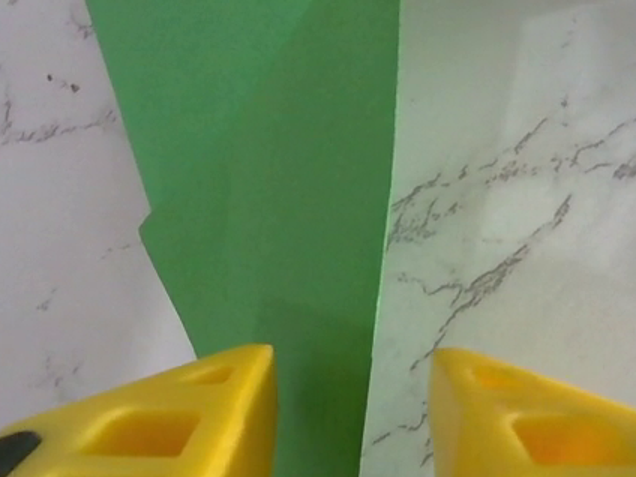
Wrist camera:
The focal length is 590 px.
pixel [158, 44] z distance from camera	0.149 m.
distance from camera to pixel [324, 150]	0.098 m.
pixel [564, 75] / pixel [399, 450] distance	0.086 m.
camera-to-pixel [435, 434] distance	0.092 m.
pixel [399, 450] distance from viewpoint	0.117 m.
